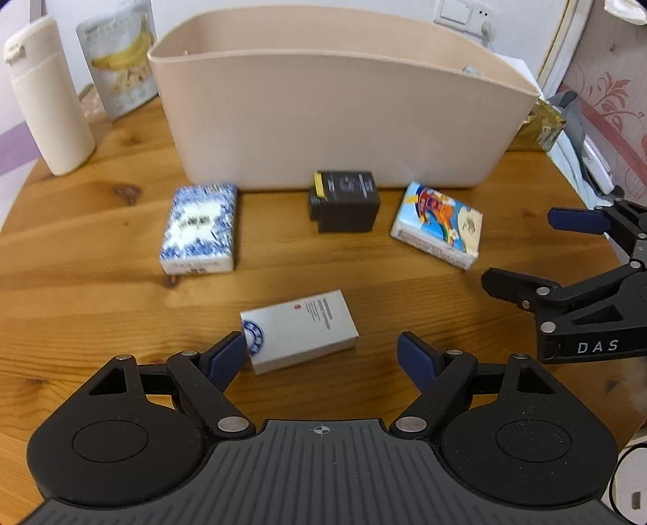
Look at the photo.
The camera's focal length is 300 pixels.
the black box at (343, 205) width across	46 millimetres
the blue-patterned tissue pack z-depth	179 millimetres
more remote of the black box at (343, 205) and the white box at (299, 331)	the black box
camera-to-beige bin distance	159 millimetres
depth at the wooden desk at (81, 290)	169 millimetres
